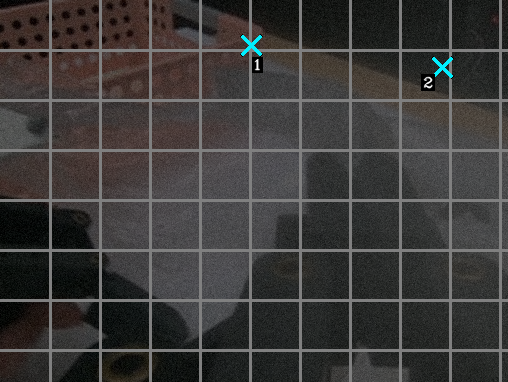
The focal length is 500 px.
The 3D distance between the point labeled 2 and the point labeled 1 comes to 1537 millimetres.
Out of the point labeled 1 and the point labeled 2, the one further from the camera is the point labeled 2.
